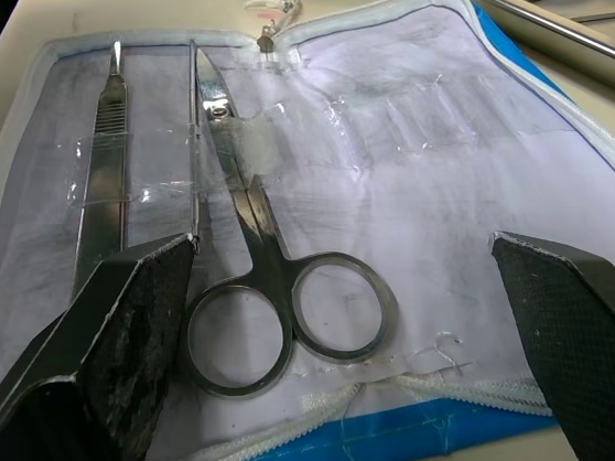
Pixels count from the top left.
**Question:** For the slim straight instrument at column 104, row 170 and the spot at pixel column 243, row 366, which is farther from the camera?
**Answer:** The slim straight instrument at column 104, row 170 is deeper.

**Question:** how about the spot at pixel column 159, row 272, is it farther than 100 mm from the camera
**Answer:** no

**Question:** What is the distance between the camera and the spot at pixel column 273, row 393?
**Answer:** 86 mm or so.

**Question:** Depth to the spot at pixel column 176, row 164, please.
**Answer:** It's roughly 120 mm from the lens.

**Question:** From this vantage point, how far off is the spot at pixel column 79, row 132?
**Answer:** Close to 129 mm.

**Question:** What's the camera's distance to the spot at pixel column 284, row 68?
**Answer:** Roughly 157 mm from the viewpoint.

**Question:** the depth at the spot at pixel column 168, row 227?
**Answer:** It's 107 mm away.

